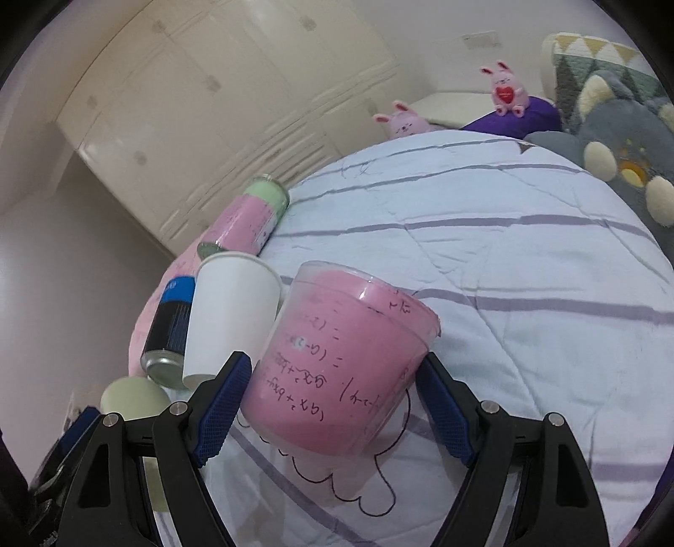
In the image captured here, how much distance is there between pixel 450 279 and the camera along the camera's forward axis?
0.131m

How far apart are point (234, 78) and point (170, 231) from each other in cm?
130.1

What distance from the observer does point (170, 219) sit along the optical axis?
175.9 centimetres

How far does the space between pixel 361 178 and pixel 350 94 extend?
171.7 centimetres

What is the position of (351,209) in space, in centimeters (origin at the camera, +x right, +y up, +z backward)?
(1.9, 7.6, -24.3)

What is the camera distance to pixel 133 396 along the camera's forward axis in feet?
0.480

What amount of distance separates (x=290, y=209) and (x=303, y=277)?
26.7 cm

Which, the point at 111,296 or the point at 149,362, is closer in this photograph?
the point at 149,362

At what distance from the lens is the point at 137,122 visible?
120.6 centimetres

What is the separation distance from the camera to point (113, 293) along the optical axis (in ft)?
6.739

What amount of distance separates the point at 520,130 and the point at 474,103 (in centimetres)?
65.0

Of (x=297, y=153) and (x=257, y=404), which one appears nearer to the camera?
(x=257, y=404)

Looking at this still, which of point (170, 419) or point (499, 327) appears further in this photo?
point (499, 327)

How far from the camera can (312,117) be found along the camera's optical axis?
153.5 centimetres

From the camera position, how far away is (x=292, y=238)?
0.276 metres

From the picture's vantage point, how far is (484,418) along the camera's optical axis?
63mm

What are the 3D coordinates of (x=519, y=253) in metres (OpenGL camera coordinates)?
(0.099, 0.018, -0.111)
